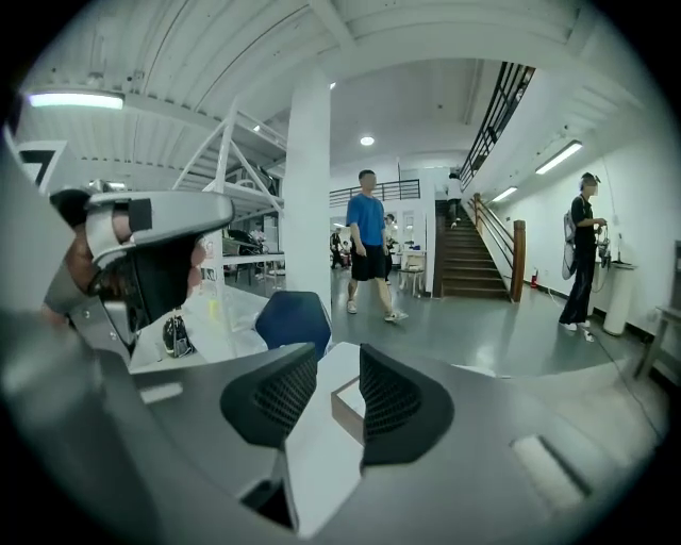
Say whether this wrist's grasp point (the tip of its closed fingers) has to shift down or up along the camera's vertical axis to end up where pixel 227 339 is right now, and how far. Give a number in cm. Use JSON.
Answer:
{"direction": "down", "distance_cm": 33.5}

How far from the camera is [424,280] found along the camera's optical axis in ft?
8.425

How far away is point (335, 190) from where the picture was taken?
23.228 feet

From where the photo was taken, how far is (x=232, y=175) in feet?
2.867

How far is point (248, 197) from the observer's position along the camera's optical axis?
951 mm

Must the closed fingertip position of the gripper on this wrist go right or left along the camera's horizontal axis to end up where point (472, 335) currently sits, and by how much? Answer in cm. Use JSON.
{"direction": "right", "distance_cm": 131.1}

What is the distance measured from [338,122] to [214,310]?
625.4cm

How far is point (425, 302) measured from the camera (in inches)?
86.86

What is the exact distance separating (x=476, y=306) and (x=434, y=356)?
1330 mm

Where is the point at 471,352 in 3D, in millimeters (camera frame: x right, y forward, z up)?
(1108, 1055, -722)

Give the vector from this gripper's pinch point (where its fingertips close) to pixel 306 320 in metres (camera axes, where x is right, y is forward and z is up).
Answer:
(-0.186, 0.765, -0.245)

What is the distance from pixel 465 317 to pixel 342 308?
5.366 feet

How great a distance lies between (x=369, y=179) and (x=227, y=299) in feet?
5.702

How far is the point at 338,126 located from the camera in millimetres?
4506

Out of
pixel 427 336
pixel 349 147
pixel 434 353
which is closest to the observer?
pixel 434 353

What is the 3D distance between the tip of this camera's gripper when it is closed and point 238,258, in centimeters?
92.1

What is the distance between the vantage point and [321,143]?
1007mm

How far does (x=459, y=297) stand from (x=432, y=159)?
18.896 ft

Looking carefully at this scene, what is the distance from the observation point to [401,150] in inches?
209.29

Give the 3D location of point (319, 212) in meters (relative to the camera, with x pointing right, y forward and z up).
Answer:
(-0.146, 1.058, 0.377)

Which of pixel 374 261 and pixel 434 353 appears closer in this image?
pixel 434 353

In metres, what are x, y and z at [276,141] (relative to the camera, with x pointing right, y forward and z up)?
(-0.489, 0.979, 0.953)

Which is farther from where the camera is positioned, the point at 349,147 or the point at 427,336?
the point at 349,147

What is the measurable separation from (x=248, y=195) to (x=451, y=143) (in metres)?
6.841

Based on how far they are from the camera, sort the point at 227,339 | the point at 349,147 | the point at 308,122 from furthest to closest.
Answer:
1. the point at 349,147
2. the point at 308,122
3. the point at 227,339

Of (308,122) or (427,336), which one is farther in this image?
(427,336)

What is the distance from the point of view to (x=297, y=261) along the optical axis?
1.018 metres
